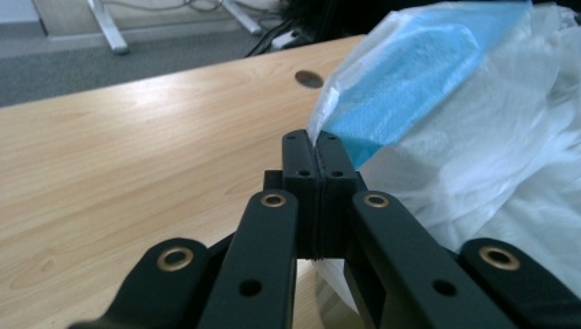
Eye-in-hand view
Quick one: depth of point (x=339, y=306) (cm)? Roughly 26.1 centimeters
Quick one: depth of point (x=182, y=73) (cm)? Roughly 42.3 centimeters
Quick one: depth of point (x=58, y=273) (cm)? Roughly 23.2 centimeters
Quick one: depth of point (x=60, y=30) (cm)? Roughly 141.5 centimeters
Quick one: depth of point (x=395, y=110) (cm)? Roughly 12.3 centimeters
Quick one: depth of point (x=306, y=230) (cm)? Roughly 8.8 centimeters
